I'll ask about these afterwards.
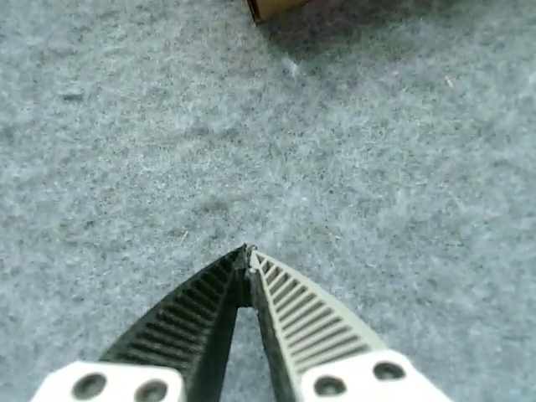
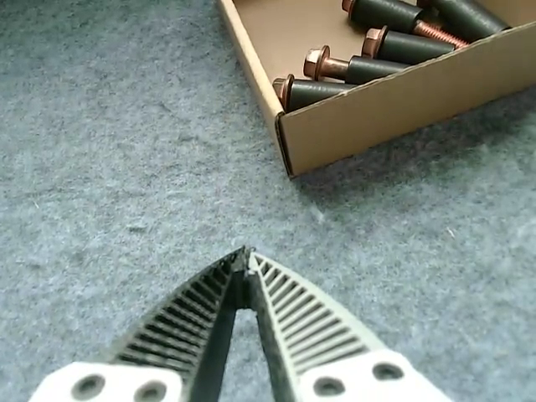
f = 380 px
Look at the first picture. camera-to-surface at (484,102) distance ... 14 centimeters
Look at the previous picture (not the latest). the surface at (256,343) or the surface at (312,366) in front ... the surface at (312,366)
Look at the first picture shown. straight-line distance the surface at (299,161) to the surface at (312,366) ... 8 centimeters
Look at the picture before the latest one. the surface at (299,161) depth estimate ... 14 centimeters
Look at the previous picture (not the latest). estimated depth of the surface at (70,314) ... 15 centimeters
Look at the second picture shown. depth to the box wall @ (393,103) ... 16 centimeters
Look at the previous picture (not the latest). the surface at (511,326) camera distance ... 12 centimeters
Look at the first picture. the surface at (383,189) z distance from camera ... 14 centimeters
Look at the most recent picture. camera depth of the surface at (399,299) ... 16 centimeters
